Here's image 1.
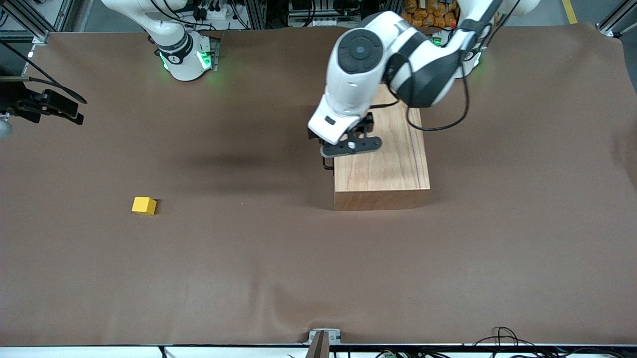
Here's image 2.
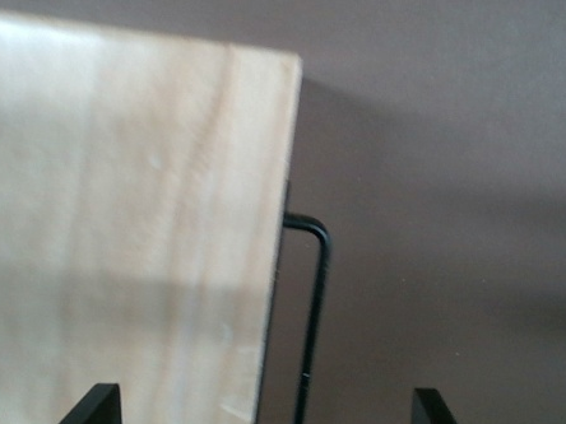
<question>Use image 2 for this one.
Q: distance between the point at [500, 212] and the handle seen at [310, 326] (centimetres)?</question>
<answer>24.1 cm</answer>
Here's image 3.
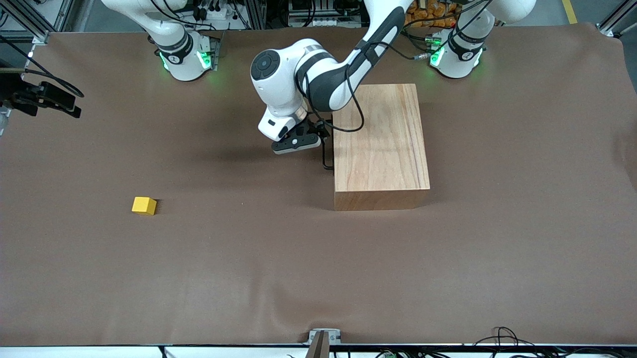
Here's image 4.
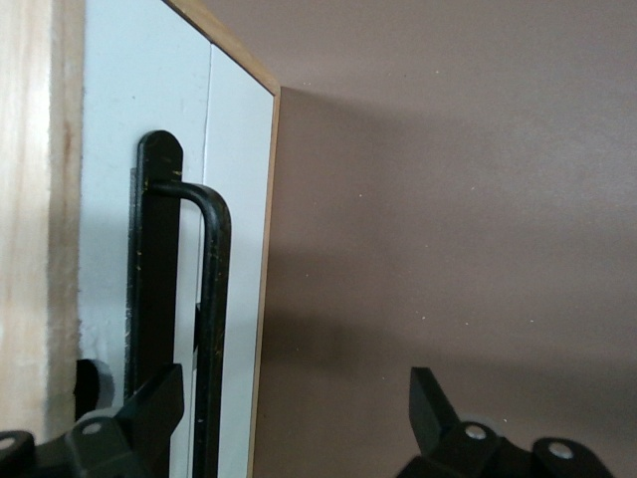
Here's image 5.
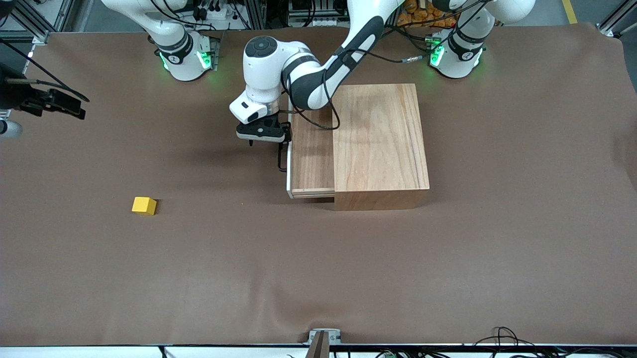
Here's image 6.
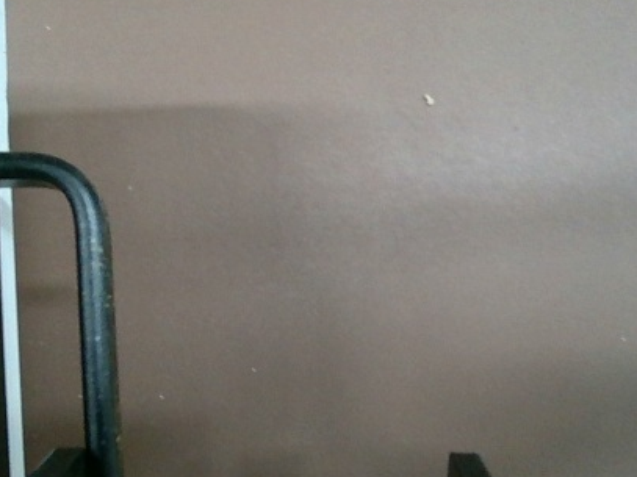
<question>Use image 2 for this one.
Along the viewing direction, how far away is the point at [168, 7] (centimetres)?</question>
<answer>41.6 cm</answer>
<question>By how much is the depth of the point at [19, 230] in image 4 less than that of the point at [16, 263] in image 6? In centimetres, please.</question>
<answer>17.1 cm</answer>
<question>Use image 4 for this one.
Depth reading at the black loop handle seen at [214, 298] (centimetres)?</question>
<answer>15.9 cm</answer>
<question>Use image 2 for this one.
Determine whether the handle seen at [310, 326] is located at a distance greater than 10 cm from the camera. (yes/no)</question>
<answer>yes</answer>
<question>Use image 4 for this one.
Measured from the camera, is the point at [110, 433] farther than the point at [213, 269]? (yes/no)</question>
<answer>no</answer>
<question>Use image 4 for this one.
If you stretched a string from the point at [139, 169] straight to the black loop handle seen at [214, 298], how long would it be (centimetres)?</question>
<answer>6.0 cm</answer>
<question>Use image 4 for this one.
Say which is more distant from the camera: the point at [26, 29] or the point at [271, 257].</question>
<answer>the point at [271, 257]</answer>
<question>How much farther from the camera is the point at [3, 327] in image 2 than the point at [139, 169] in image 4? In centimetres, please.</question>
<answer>9.9 cm</answer>
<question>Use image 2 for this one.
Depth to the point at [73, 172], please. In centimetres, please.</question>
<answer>23.2 cm</answer>
